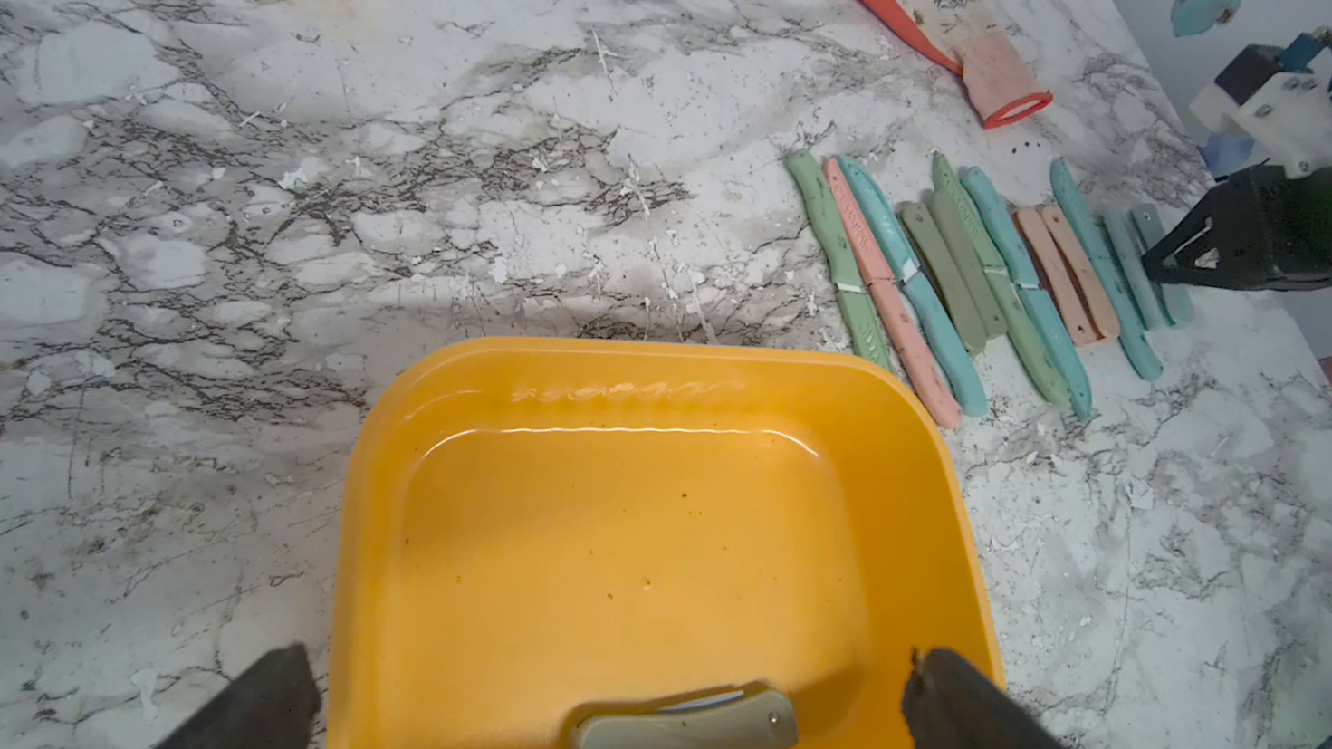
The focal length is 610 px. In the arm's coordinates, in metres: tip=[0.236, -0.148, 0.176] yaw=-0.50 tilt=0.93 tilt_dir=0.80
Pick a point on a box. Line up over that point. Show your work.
Box: at (615, 510)
Going straight down, the gripper lands at: (461, 641)
Offset right in the image ≈ 0.064 m
Offset up in the image ≈ 0.048 m
Image right, in the arm's axes = (cos(yaw), sin(yaw)) = (cos(-0.50), sin(-0.50)) = (0.878, -0.479)
Image up, in the arm's axes = (-sin(yaw), cos(yaw)) = (0.479, 0.878)
Move = offset right · image right + offset up · image up = 0.064 · (0.878, -0.479) + 0.048 · (0.479, 0.878) = (0.079, 0.011) m
New position = tip + move = (0.236, -0.148) + (0.079, 0.011) = (0.315, -0.137) m
Distance to move = √(0.079² + 0.011²) = 0.080 m
Lined up before moving (within 0.02 m)? 0.080 ≥ 0.02, so no
